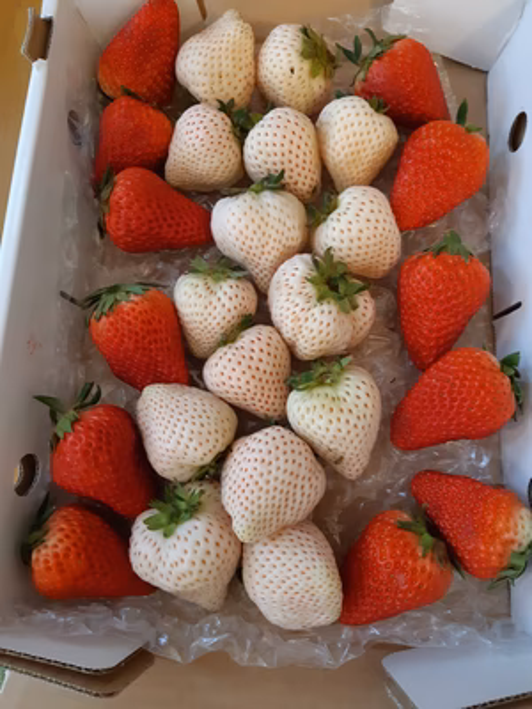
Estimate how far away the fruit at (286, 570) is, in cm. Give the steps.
Edge pixels: (303, 522), (303, 631)
Real span: about 4.8 cm
Apparent span = 631 - 522 = 109 px
Focal length: about 530 px
Depth = focal length * real span / apparent span = 530 * 4.8 / 109 = 23.3 cm
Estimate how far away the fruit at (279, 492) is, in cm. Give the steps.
Edge pixels: (224, 509), (320, 464)
Real span: about 4.7 cm
Apparent span = sqrt((320 - 224)^2 + (509 - 464)^2) = 106 px
Depth = focal length * real span / apparent span = 530 * 4.7 / 106 = 23.5 cm
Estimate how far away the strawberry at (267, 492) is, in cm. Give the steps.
Edge pixels: (223, 508), (320, 463)
Real span: about 4.7 cm
Apparent span = sqrt((320 - 223)^2 + (508 - 463)^2) = 107 px
Depth = focal length * real span / apparent span = 530 * 4.7 / 107 = 23.3 cm
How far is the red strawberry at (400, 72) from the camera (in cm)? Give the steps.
Edge pixels: (369, 29), (407, 127)
Real span: about 5.7 cm
Apparent span = sqrt((407 - 369)^2 + (127 - 29)^2) = 105 px
Depth = focal length * real span / apparent span = 530 * 5.7 / 105 = 28.8 cm
